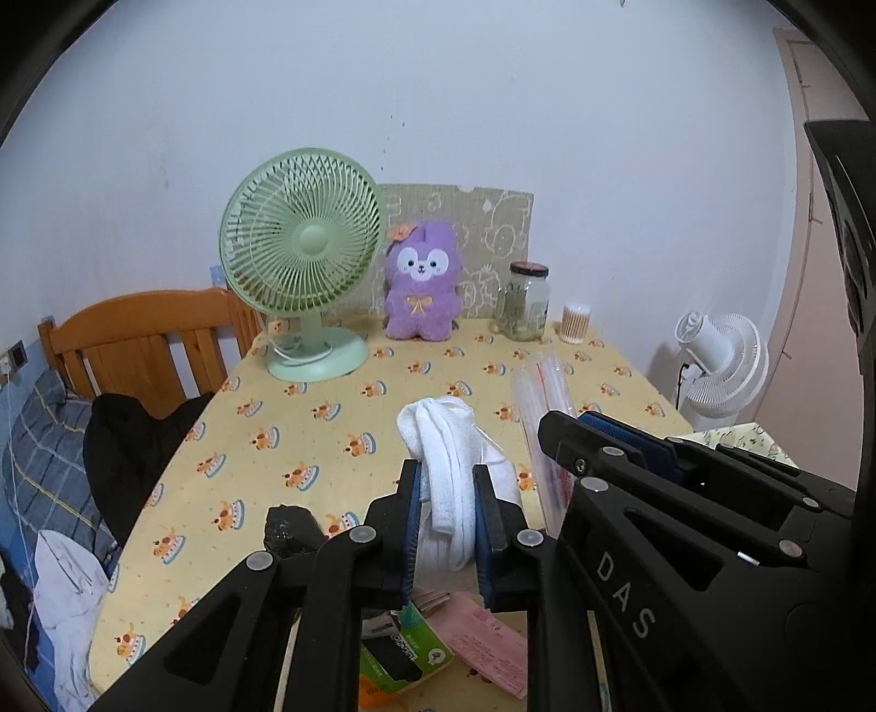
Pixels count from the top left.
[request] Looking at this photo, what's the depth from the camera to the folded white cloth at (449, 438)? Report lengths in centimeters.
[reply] 11.2
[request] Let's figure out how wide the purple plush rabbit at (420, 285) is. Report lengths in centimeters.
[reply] 13.1
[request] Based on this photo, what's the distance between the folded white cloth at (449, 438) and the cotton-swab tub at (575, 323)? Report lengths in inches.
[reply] 23.1
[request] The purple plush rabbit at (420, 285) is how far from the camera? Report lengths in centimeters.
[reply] 57.1
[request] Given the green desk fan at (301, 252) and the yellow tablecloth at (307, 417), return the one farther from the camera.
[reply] yellow tablecloth
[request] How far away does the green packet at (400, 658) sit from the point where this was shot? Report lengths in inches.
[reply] 6.2
